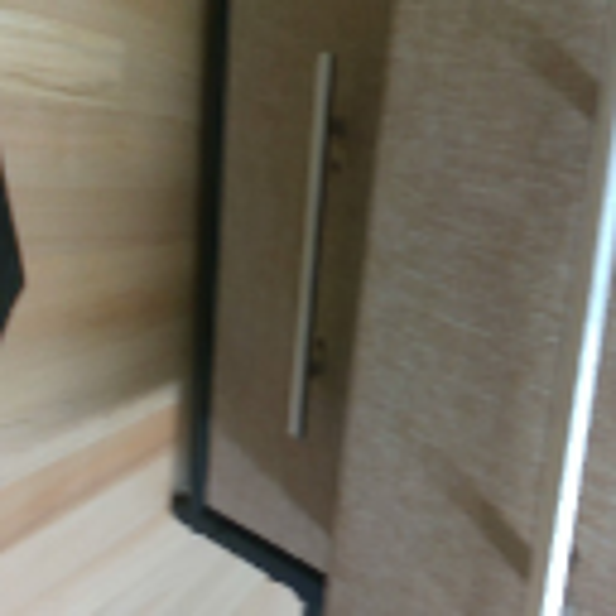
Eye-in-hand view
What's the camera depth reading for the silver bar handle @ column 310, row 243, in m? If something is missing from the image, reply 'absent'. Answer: That's 0.447 metres.
